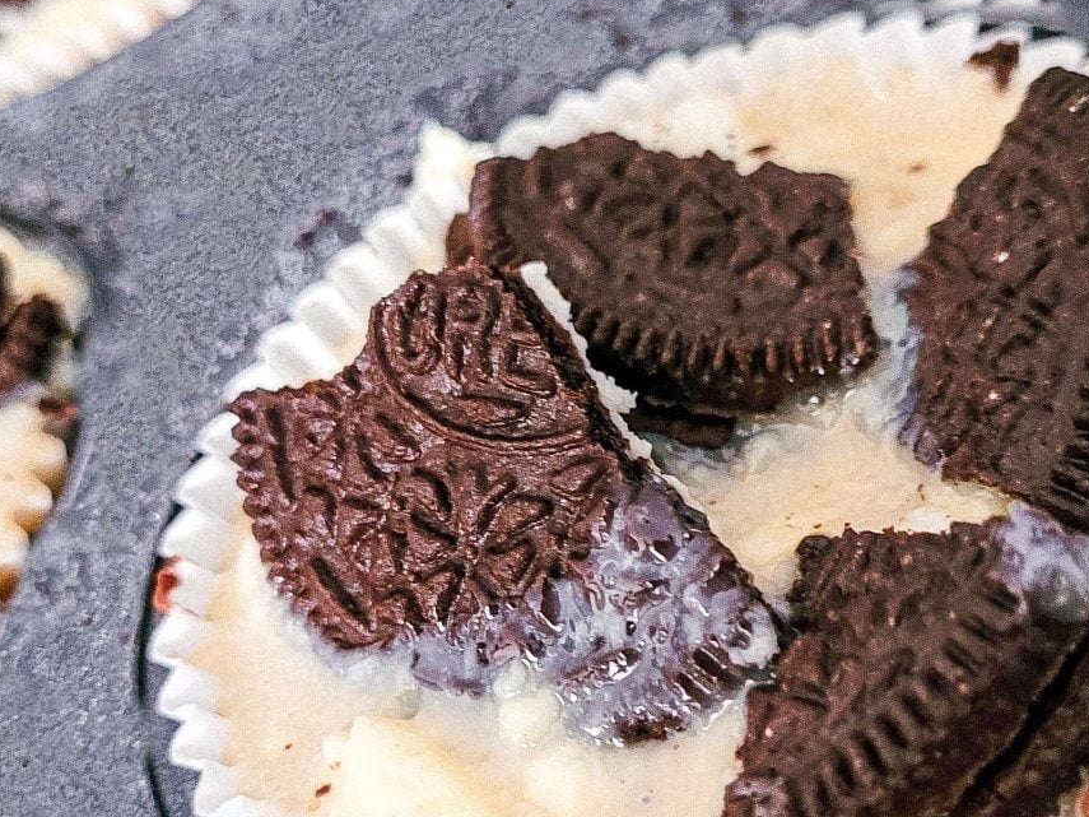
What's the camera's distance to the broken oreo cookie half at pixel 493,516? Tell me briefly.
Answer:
16 cm, roughly.
